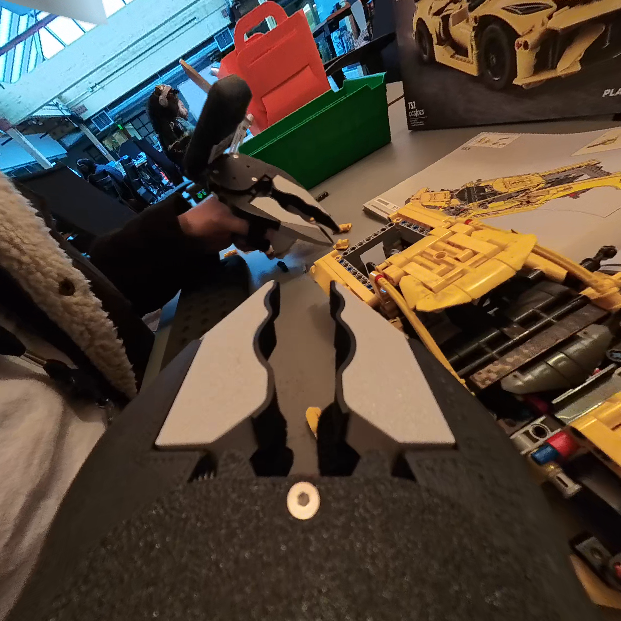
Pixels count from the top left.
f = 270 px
In camera coordinates, the spot at pixel [474, 240] has a depth of 15.2 centimetres.
In camera coordinates, the spot at pixel [116, 453] has a depth of 6.0 centimetres.
In camera coordinates, the spot at pixel [618, 156] has a depth of 21.5 centimetres.
In camera coordinates, the spot at pixel [127, 209] has a depth of 123.1 centimetres.
